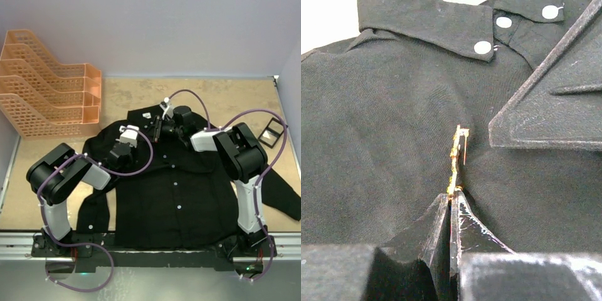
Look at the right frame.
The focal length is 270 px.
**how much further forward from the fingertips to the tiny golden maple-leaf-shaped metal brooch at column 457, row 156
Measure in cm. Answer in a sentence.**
Projected onto the approach axis, the distance from the fingertips to the tiny golden maple-leaf-shaped metal brooch at column 457, row 156 comes to 2.1 centimetres.

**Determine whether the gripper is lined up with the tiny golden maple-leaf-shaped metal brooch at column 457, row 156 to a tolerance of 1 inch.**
yes

